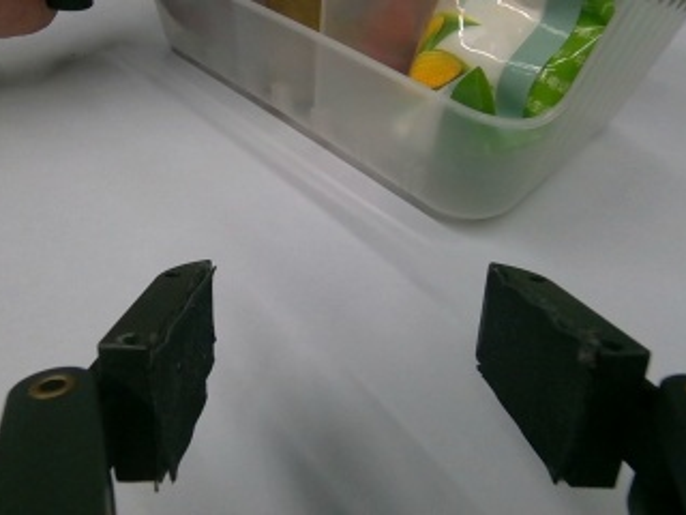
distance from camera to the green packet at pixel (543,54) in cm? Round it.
14
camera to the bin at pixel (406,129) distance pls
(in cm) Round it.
16
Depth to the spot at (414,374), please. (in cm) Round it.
14
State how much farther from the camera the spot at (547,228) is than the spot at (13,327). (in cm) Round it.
5
